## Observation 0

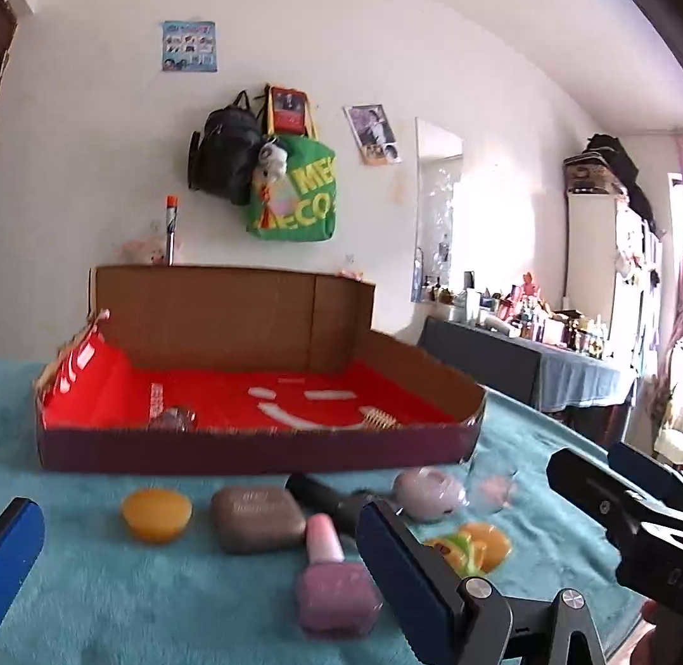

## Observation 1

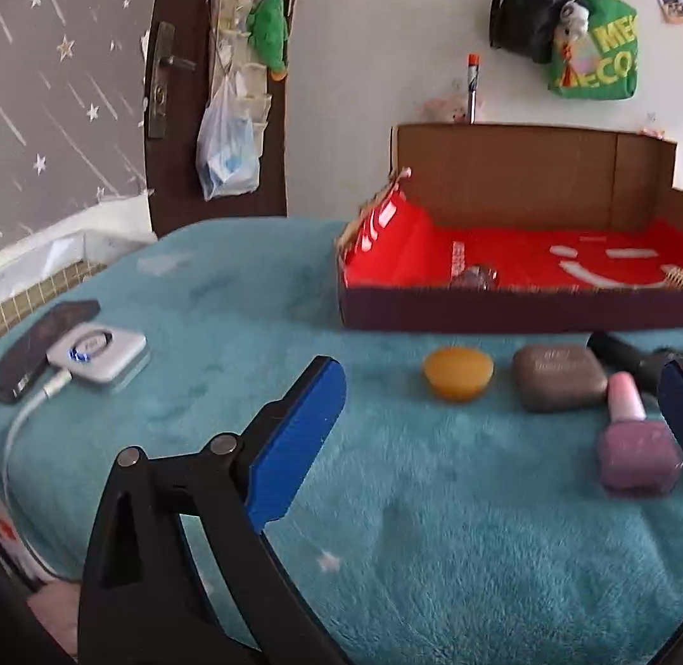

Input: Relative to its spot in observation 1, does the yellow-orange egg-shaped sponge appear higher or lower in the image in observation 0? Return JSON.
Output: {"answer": "lower"}
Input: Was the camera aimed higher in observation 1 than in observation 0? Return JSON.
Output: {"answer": "no"}
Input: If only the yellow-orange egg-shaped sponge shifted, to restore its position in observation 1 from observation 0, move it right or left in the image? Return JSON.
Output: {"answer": "right"}
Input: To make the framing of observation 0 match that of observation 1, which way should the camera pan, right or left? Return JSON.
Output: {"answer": "left"}
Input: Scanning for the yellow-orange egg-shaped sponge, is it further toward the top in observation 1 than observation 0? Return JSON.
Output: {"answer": "yes"}
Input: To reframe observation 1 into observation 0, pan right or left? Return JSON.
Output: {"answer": "right"}
